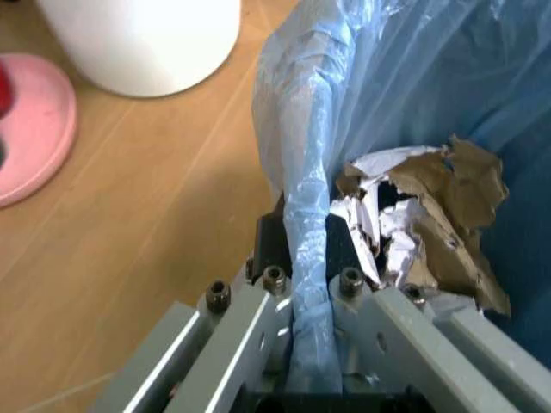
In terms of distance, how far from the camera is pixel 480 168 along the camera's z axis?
191mm

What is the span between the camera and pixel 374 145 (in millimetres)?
209

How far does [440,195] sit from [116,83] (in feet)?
1.629

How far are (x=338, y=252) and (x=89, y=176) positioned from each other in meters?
0.449

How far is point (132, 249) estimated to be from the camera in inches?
15.83

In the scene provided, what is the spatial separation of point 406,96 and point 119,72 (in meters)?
0.447

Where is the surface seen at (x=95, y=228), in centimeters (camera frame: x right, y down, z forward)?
(-26.3, 2.3, 40.5)

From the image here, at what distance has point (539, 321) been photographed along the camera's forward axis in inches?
7.15

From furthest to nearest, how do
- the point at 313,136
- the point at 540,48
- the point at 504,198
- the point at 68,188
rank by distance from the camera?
the point at 68,188, the point at 504,198, the point at 540,48, the point at 313,136

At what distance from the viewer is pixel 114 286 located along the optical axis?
0.383 meters

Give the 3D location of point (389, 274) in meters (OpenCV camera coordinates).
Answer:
(0.083, 0.036, 0.198)

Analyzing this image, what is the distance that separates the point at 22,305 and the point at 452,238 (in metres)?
0.494

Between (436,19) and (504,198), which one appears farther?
(504,198)

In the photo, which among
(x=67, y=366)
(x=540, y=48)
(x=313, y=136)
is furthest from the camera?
(x=67, y=366)

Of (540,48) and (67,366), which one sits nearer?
(540,48)

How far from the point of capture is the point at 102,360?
0.353 m

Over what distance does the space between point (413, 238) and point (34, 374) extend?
1.455ft

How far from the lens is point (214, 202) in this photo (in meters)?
0.442

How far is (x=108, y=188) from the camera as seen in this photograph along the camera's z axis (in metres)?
0.427

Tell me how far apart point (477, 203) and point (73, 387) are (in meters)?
0.452

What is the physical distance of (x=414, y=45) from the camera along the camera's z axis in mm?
167

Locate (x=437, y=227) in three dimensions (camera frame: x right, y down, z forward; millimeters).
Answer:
(120, 11, 201)
